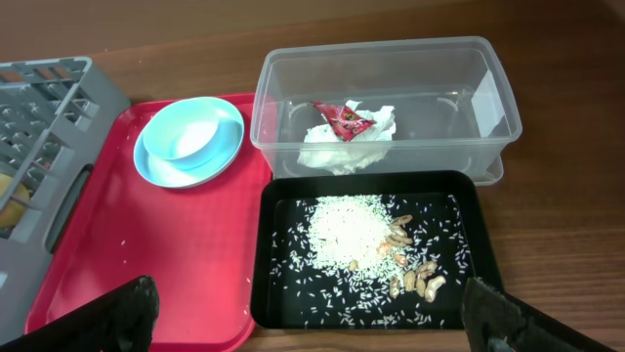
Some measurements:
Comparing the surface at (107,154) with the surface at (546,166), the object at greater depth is the surface at (107,154).
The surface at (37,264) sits 0.42 metres from the camera.
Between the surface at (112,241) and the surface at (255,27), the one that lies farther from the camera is the surface at (255,27).
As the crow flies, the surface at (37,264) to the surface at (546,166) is 0.70 metres.
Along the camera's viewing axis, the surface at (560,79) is 0.51 metres out.
